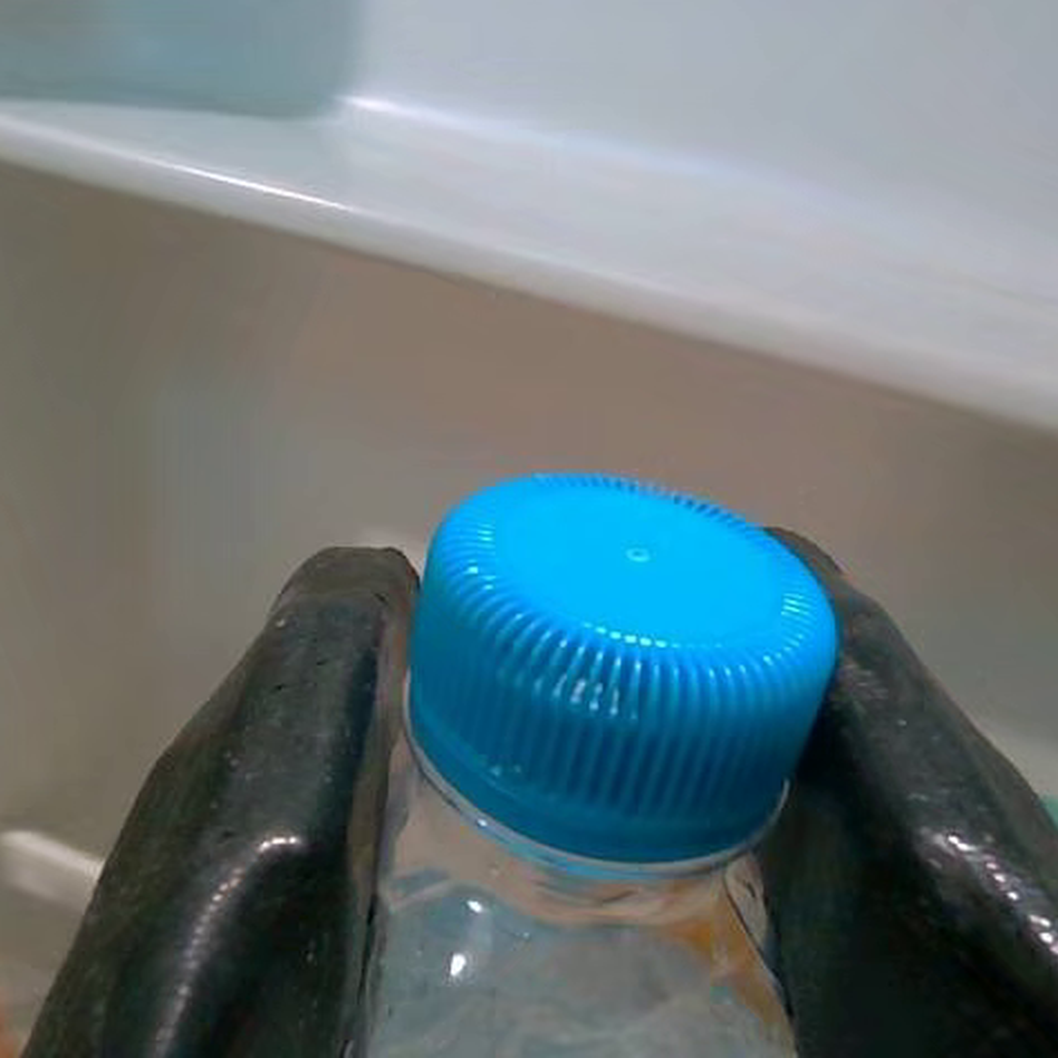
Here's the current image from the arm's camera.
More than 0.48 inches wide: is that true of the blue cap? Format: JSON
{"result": true}

